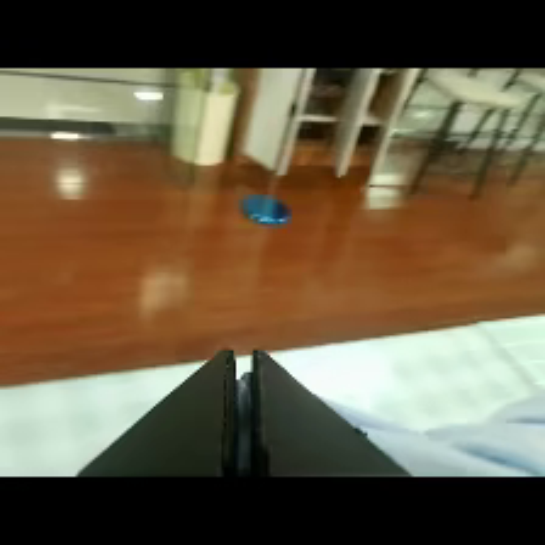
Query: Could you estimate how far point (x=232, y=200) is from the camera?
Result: From the lens, point (x=232, y=200) is about 2.19 meters away.
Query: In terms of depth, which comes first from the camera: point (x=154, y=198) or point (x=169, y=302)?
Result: Point (x=154, y=198) and point (x=169, y=302) differ in depth, and the closer of them is point (x=169, y=302).
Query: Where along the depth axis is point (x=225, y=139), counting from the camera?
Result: The range from the camera to point (x=225, y=139) is 2.35 meters.
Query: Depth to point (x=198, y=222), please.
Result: The camera depth at point (x=198, y=222) is 2.00 meters.
